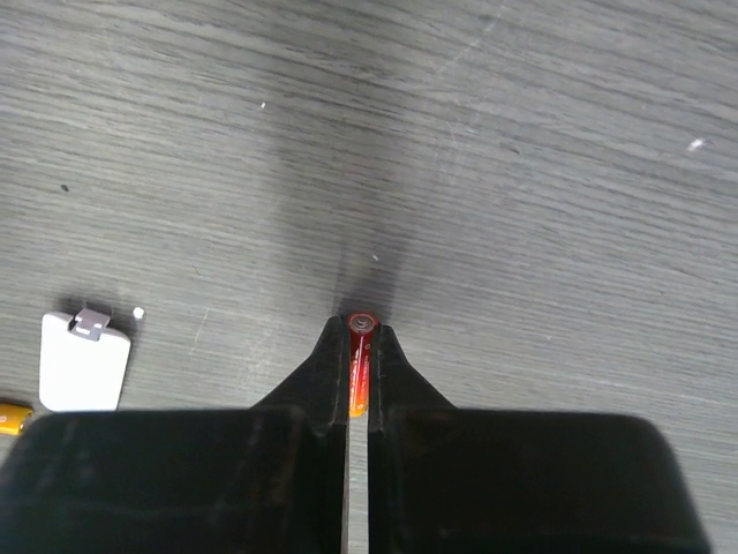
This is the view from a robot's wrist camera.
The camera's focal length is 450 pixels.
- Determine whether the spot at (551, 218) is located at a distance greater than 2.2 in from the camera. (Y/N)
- Y
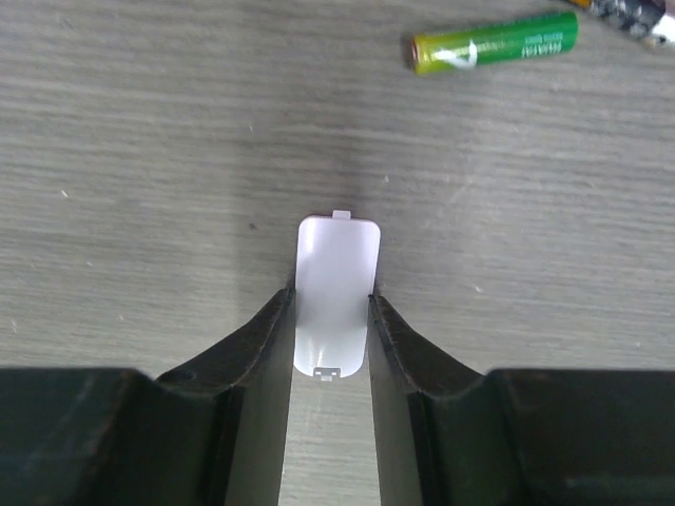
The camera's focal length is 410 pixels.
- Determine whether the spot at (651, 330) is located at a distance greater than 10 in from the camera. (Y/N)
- N
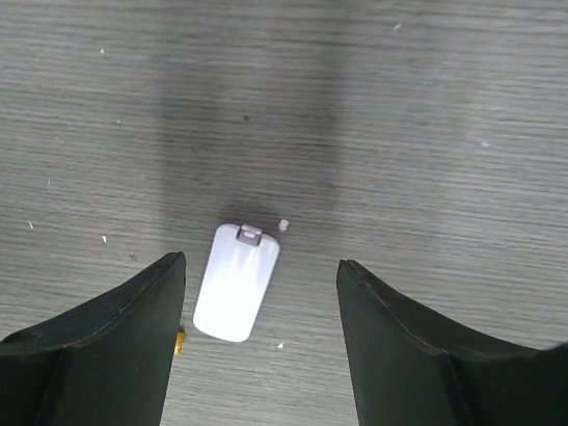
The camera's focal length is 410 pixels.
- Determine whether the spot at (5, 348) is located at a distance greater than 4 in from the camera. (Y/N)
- N
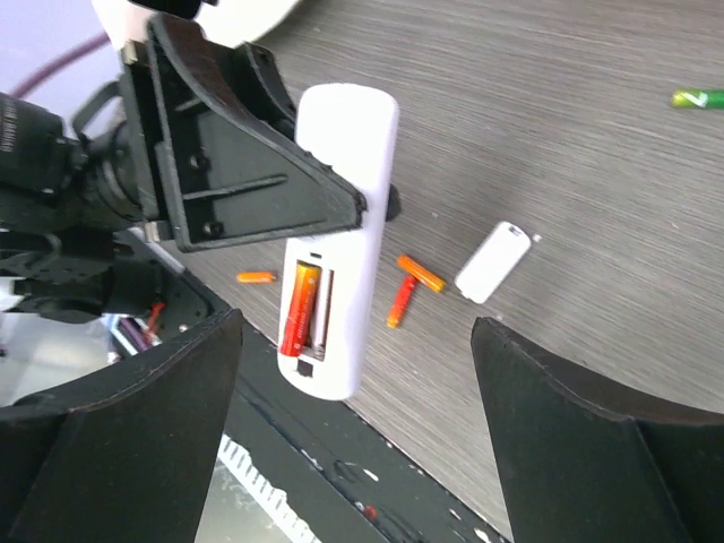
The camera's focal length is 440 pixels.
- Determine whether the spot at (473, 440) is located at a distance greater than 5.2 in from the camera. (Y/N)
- Y
